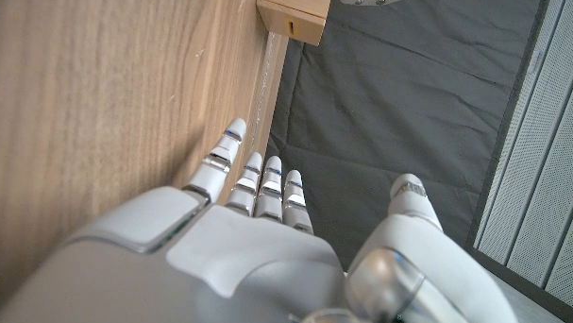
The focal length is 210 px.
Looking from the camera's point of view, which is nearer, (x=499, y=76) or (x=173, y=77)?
(x=173, y=77)

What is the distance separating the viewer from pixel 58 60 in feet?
0.24

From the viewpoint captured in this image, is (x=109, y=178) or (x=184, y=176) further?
(x=184, y=176)

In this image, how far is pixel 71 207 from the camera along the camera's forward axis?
0.292 feet

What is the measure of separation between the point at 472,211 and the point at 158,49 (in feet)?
3.28

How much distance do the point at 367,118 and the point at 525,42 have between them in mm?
608

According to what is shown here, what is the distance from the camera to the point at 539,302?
1001 mm

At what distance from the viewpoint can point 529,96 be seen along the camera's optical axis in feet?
4.13

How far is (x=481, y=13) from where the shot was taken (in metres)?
0.69

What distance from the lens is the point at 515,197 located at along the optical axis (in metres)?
1.20

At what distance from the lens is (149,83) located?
118 millimetres

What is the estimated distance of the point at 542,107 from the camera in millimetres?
1190

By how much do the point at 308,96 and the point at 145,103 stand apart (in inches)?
24.16

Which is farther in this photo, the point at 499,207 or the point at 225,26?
the point at 499,207

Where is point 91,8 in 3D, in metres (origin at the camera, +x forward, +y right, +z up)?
(0.081, -0.071, 0.051)

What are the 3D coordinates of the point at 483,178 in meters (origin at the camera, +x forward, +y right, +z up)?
(0.731, 0.720, -0.056)

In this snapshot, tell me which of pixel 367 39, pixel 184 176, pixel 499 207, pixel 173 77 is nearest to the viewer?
pixel 173 77

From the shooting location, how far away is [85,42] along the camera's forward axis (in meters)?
0.08

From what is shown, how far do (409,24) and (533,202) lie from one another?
1253 millimetres

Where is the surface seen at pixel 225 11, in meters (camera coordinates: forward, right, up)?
(0.188, -0.053, 0.120)

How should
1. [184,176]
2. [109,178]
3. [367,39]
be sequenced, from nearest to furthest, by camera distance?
[109,178]
[184,176]
[367,39]

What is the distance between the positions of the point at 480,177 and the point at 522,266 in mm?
877

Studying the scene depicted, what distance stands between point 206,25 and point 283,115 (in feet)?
1.75
